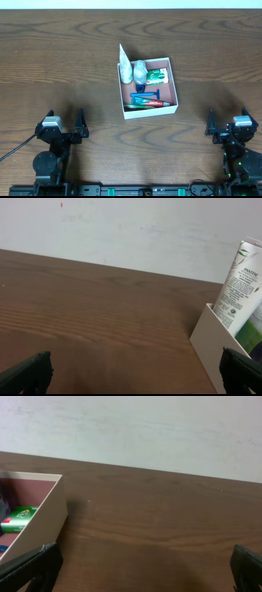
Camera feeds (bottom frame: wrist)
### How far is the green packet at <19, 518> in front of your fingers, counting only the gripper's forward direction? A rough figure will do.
Around 18 centimetres

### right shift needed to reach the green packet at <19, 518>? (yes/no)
No

